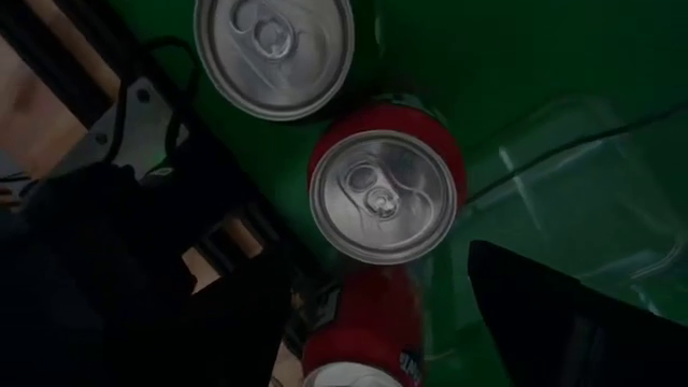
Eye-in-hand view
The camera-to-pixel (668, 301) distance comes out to 26.3 cm.
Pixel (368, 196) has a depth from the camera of 13.3 cm.
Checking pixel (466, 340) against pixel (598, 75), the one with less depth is pixel (598, 75).
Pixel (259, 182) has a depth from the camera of 27.7 cm.
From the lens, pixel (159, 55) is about 24.5 cm away.
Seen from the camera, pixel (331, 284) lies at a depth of 22.2 cm.
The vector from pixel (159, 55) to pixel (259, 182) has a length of 11.4 cm.
